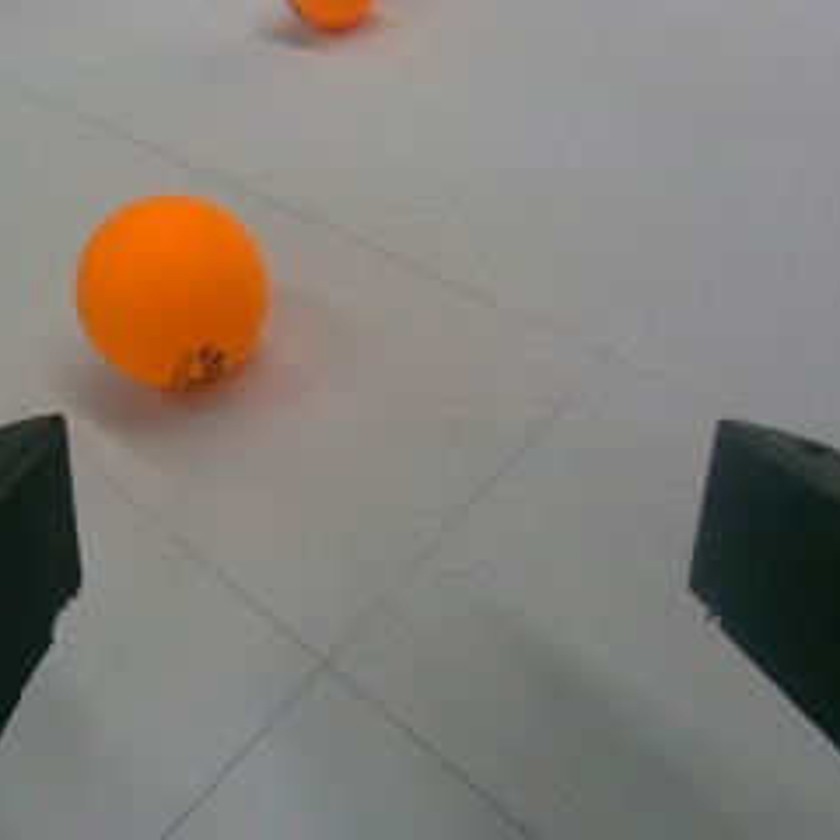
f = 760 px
Input: Across, is the orange ball @ (173, 285) bigger than 4.9 cm?
Output: no
Input: Compute the depth of the orange ball @ (173, 285) in camera coordinates. Give it in cm.
Output: 15 cm, roughly.
